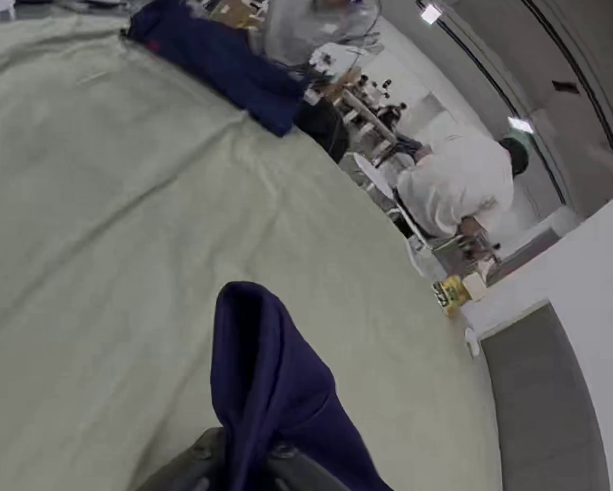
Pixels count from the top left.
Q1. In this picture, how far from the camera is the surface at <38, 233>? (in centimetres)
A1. About 20.4 centimetres

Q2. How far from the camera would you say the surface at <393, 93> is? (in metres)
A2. About 7.549 metres

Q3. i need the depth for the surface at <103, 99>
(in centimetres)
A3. About 39.2 centimetres

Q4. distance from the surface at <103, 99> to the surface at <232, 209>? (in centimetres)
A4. About 30.0 centimetres

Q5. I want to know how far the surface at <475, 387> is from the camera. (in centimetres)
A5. About 80.4 centimetres

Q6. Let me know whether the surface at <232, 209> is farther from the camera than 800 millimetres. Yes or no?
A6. No

